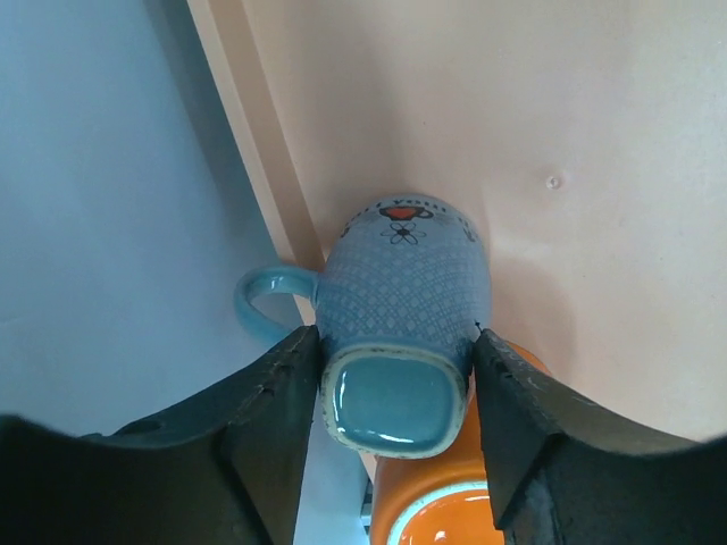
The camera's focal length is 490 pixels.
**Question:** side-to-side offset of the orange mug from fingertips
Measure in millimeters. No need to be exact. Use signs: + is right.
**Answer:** +12

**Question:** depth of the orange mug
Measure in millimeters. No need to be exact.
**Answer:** 163

